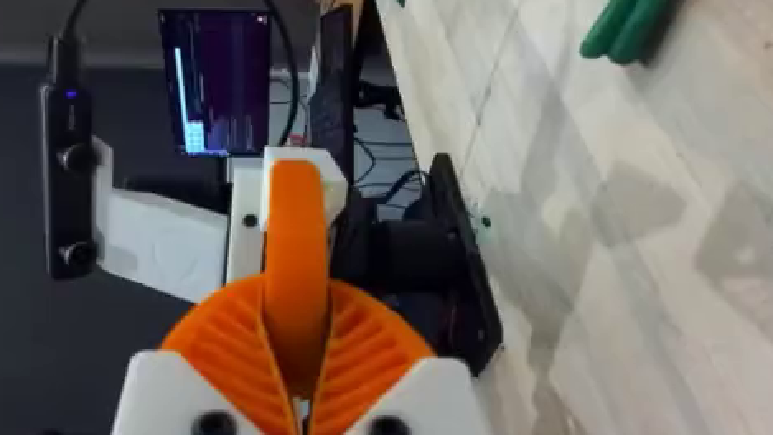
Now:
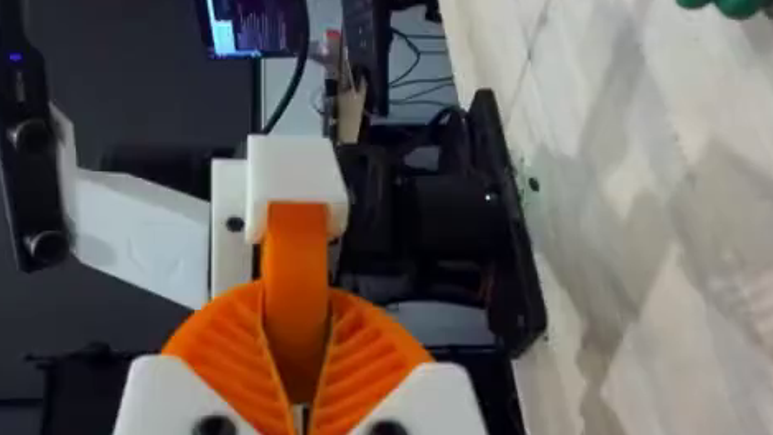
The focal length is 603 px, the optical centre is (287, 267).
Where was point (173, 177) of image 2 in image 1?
[189, 196]
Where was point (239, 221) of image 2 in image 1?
[254, 217]
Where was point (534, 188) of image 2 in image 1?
[487, 225]
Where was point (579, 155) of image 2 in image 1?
[521, 192]
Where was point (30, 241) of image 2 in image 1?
[64, 250]
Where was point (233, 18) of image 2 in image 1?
[204, 120]
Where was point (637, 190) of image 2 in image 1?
[566, 209]
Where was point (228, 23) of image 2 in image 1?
[199, 124]
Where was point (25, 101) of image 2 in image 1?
[74, 130]
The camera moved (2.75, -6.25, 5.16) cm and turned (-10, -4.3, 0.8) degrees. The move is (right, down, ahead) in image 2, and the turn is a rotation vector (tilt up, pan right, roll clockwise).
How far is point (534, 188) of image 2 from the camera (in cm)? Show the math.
Match in image 1: (487, 225)
Lens distortion: small
With the camera's turn undone = (487, 225) rotated by (10, 4.3, -0.8) degrees = (544, 111)
Shift in y = 111 - 188 = -77 px
Pixels from centre = 111 - 267 = -156 px
Depth = (focal length * move down - pixels from centre * move ahead) / shift = (603 * (-6.25) - (-156) * 5.16) / (-77) = (-3768.75 - (-804.96)) / (-77) = -2963.79 / (-77) = 38.5 cm
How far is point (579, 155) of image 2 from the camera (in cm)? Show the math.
Match in image 1: (521, 192)
Lens distortion: small
With the camera's turn undone = (521, 192) rotated by (10, 4.3, -0.8) degrees = (583, 73)
Shift in y = 73 - 155 = -82 px
Pixels from centre = 73 - 267 = -194 px
Depth = (focal length * move down - pixels from centre * move ahead) / shift = (603 * (-6.25) - (-194) * 5.16) / (-82) = (-3768.75 - (-1001.04)) / (-82) = -2767.71 / (-82) = 33.8 cm
